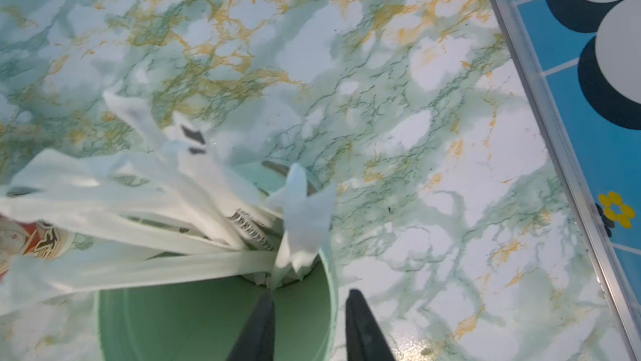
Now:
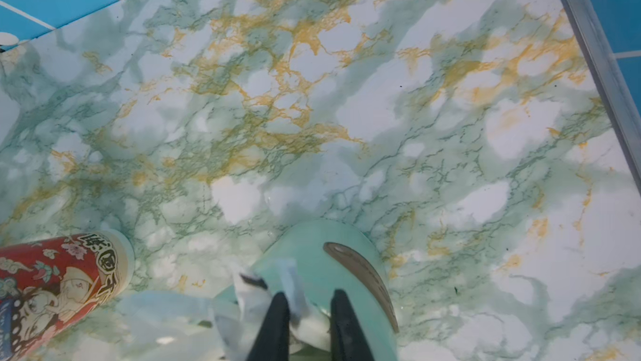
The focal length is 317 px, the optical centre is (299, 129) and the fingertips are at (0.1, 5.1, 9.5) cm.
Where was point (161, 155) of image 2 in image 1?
[99, 110]
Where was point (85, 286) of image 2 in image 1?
[21, 239]
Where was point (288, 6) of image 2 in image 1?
out of view
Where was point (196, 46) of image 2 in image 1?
out of view
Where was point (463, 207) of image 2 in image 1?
[393, 136]
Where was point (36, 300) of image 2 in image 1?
out of view
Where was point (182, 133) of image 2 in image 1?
[120, 86]
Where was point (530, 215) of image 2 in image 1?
[448, 138]
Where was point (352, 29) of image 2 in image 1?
out of view
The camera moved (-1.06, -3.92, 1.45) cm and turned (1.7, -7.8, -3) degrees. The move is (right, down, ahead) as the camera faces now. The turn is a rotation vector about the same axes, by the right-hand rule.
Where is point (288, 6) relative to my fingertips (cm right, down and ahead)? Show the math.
In image 1: out of view, so can't triangulate
Depth by eye ≈ 29.6 cm
Right of the camera ≈ -1.0 cm
Down from the camera ≈ -10.7 cm
Offset = (right, down, depth) - fingertips = (-1.0, -10.7, 29.6) - (0.1, 5.1, 9.5) = (-1.1, -15.8, 20.1) cm
Between the fingers? no
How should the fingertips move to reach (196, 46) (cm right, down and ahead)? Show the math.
In image 1: out of view, so can't triangulate
Depth by eye ≈ 30.8 cm
Right of the camera ≈ -10.1 cm
Down from the camera ≈ -7.5 cm
Offset = (right, down, depth) - fingertips = (-10.1, -7.5, 30.8) - (0.1, 5.1, 9.5) = (-10.2, -12.6, 21.3) cm
Between the fingers? no
